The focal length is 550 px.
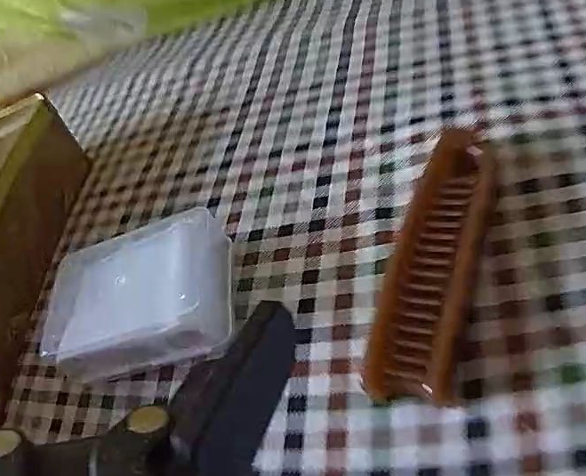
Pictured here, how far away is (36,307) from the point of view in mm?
260

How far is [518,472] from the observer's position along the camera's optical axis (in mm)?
124

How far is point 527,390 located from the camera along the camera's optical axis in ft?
0.450

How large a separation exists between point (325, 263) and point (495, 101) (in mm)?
100

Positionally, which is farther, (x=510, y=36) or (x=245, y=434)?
(x=510, y=36)

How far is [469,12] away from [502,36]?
3.4 centimetres

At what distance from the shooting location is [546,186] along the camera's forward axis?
17.7 centimetres

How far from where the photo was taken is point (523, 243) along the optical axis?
16.7 cm

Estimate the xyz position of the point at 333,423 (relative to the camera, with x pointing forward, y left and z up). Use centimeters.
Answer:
(15.8, -0.9, -5.6)

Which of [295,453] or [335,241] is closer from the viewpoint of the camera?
[295,453]

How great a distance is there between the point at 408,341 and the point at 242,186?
0.125 meters

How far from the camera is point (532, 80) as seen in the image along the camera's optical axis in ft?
0.705

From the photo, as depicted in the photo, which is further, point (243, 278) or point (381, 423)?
point (243, 278)

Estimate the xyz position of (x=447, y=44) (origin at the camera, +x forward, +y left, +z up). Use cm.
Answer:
(25.8, -7.7, 9.9)

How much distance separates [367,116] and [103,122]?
0.679 feet

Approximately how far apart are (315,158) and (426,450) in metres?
0.139

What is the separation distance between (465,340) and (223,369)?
8.7cm

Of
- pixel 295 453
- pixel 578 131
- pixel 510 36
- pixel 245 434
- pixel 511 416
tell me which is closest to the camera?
pixel 245 434

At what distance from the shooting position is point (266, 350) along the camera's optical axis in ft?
0.343

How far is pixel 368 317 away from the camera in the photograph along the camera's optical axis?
177 mm

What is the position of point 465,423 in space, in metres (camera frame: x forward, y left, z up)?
(0.140, -0.044, -0.052)

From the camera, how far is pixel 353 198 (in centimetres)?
21.5

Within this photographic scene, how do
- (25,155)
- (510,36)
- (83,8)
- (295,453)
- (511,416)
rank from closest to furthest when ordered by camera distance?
(511,416)
(295,453)
(510,36)
(25,155)
(83,8)
